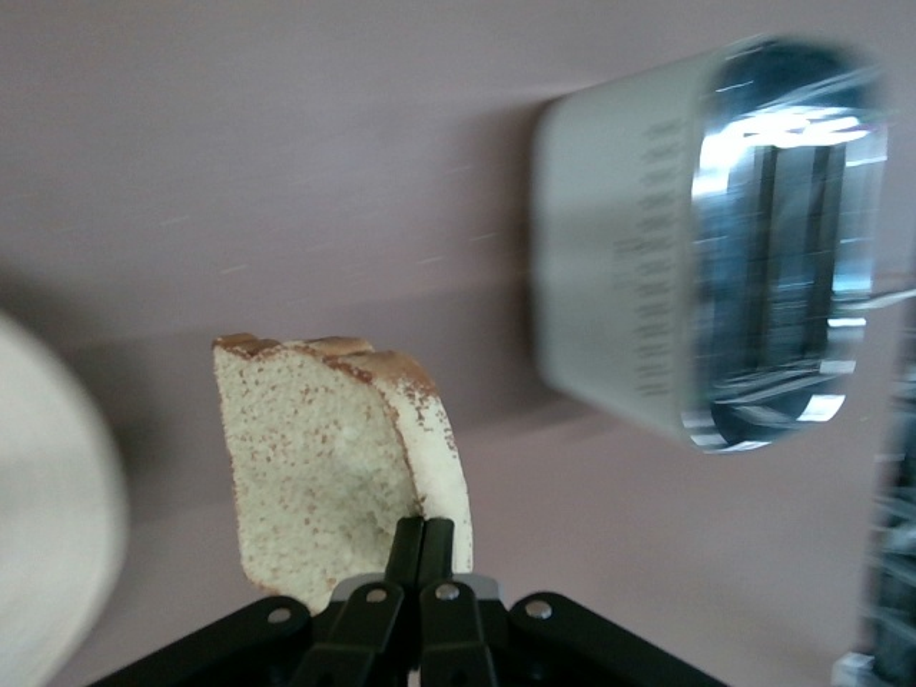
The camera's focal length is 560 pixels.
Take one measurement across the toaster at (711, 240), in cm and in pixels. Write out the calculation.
Actual span ≈ 24.4 cm
Edge pixels: (682, 60), (746, 450)
Span in pixels = √((746 − 682)² + (450 − 60)²) = 395 px
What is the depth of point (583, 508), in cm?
54.7
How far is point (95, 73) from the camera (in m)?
0.305
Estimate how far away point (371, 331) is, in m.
0.409
